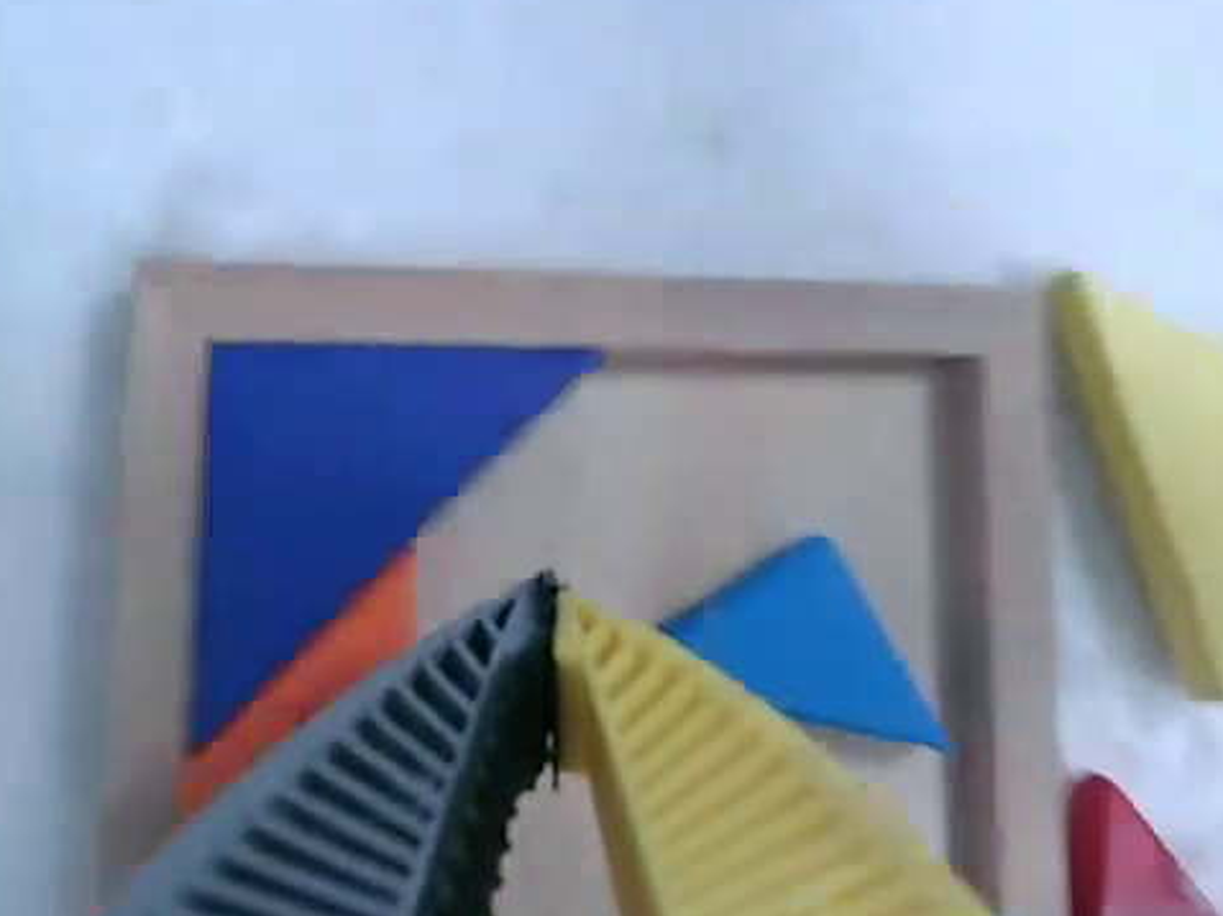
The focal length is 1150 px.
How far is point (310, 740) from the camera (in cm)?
9.8
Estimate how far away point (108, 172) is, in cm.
14.8
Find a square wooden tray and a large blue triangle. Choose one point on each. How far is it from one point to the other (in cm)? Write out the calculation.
Square wooden tray: pixel (756, 415), depth ≈ 16.2 cm
Large blue triangle: pixel (341, 446), depth ≈ 14.1 cm
Offset in the image plane ≈ 5.3 cm
Depth offset = 16.2 - 14.1 = 2.1 cm
Straight-line distance = √(offset in the image plane² + depth offset²) = √(5.3² + 2.1²) = 5.7 cm
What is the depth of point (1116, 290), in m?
0.17
